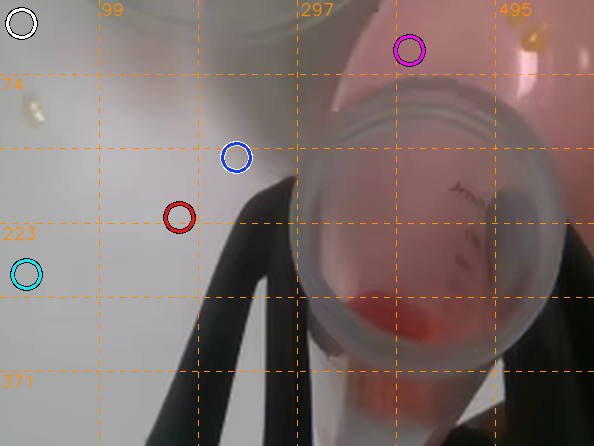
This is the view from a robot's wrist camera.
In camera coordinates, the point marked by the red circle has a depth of 284 millimeters.
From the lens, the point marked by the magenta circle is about 274 millimeters away.
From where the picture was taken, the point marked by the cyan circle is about 274 millimeters away.
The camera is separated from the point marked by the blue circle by 282 millimeters.
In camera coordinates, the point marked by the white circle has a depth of 241 millimeters.
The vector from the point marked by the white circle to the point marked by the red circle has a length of 81 millimeters.
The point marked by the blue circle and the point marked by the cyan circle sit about 81 millimeters from each other.
